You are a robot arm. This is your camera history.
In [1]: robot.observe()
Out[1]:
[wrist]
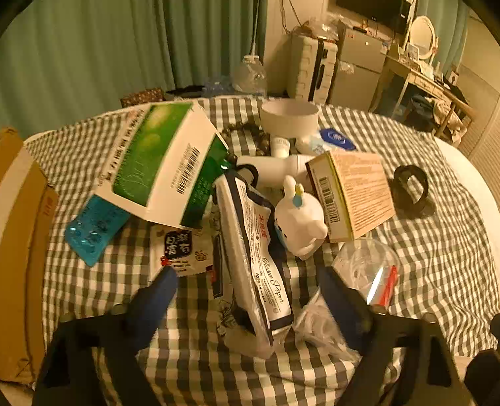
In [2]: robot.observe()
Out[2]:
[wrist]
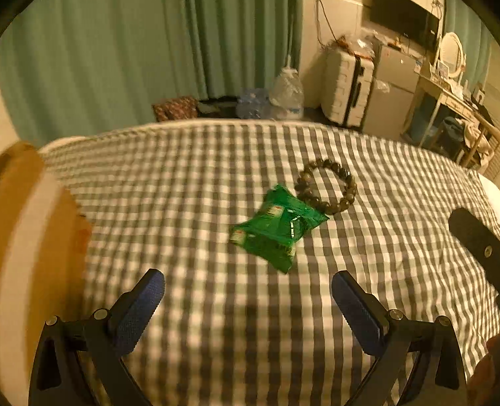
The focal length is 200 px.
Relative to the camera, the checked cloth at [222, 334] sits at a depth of 11.7 centimetres.
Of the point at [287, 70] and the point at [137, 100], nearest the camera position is the point at [137, 100].
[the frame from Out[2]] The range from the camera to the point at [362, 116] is 127.4 centimetres.
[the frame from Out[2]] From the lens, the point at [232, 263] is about 15.0 centimetres away.
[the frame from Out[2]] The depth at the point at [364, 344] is 5.9 centimetres.
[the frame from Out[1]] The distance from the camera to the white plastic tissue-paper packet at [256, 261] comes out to 11.8 centimetres.
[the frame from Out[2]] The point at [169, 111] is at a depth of 118.5 centimetres.
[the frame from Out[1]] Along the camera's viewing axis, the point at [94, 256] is 15.7 centimetres out.
